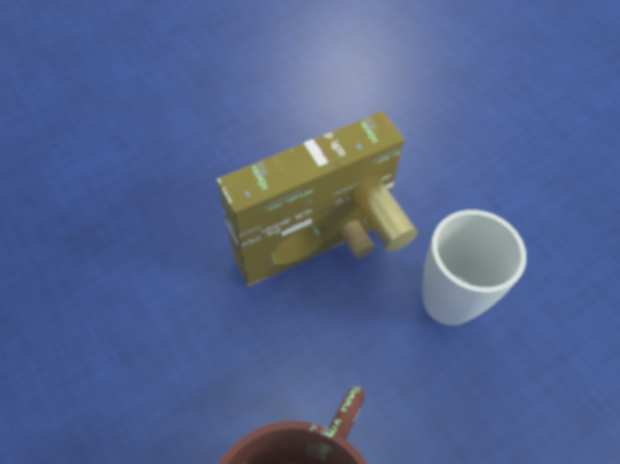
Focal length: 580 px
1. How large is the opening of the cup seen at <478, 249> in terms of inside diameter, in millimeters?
51 mm
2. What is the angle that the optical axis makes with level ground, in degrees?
61°
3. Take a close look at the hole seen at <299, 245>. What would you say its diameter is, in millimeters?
44 mm
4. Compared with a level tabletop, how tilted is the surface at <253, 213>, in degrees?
89°
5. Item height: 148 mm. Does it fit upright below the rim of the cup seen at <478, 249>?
no
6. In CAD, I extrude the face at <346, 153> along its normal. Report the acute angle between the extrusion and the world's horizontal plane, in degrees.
90°
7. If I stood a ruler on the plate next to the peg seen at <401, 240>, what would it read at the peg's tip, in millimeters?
46 mm
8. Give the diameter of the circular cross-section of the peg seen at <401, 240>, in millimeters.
24 mm
